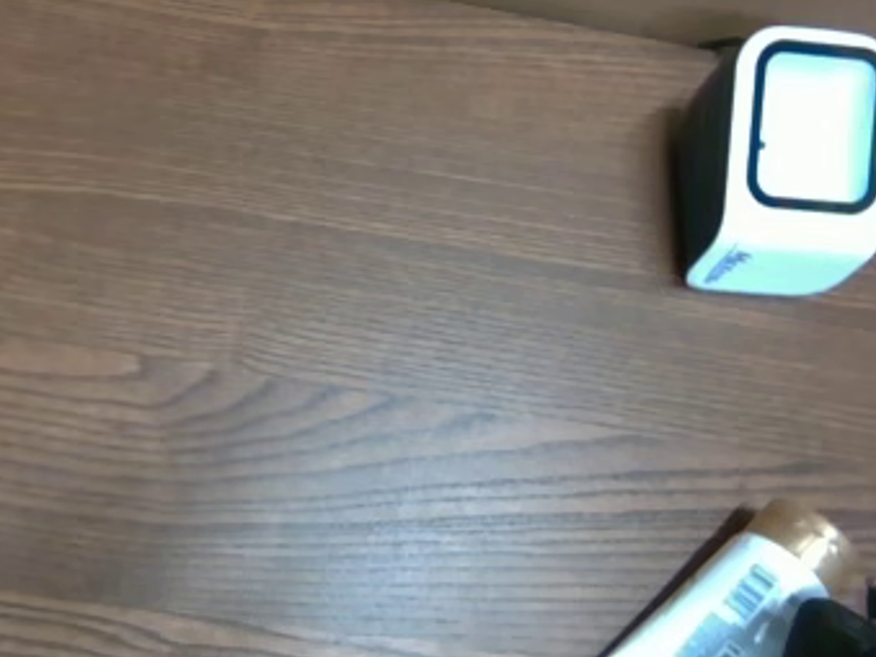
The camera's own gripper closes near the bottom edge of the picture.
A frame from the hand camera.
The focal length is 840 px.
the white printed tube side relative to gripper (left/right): Right
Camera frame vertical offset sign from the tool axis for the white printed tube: Down
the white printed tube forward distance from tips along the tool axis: 21.8 cm
